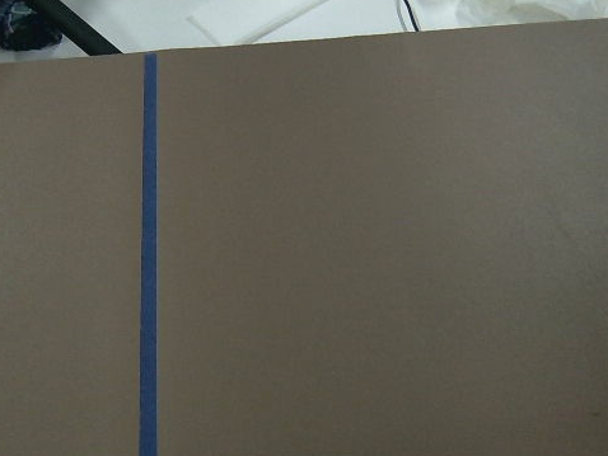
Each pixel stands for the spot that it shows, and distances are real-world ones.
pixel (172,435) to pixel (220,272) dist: 4.1 inches.
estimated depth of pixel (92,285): 14.9 inches.
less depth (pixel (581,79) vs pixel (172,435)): Pixel (172,435).
